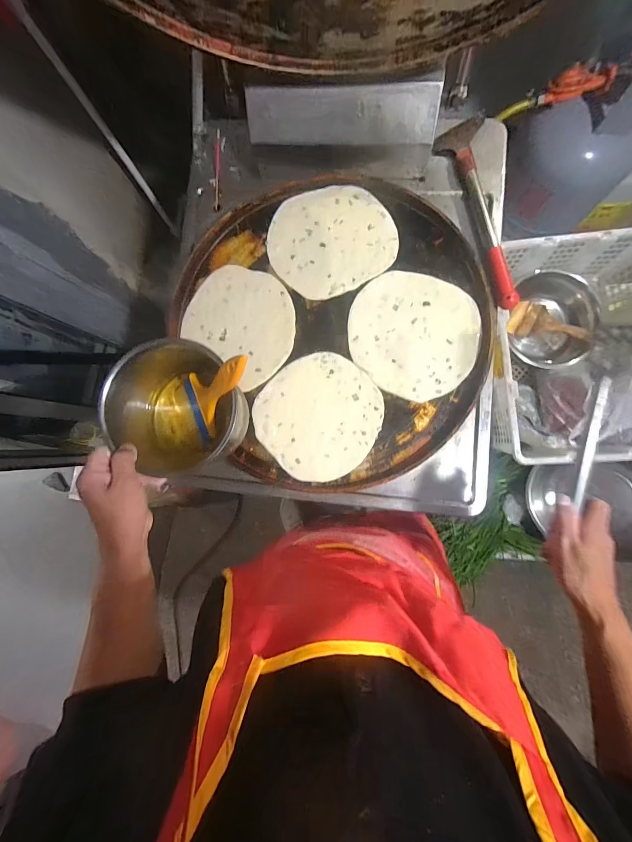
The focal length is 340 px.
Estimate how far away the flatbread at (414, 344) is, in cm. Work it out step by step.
Endpoints: (347, 331), (481, 331)
Physical span ≈ 24.0 cm
Apparent span = 481 - 347 = 134 px
Distance from the camera = focal length · physical span / apparent span = 340 · 24.0 / 134 = 60.9 cm
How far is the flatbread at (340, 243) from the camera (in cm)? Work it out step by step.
Endpoints: (265, 243), (398, 243)
Physical span ≈ 24.4 cm
Apparent span = 398 - 265 = 133 px
Distance from the camera = focal length · physical span / apparent span = 340 · 24.4 / 133 = 62.4 cm
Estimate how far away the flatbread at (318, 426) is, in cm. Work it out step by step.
Endpoints: (276, 462), (366, 373)
Physical span ≈ 23.1 cm
Apparent span = √((366 - 276)² + (462 - 373)²) = 127 px
Distance from the camera = focal length · physical span / apparent span = 340 · 23.1 / 127 = 61.8 cm
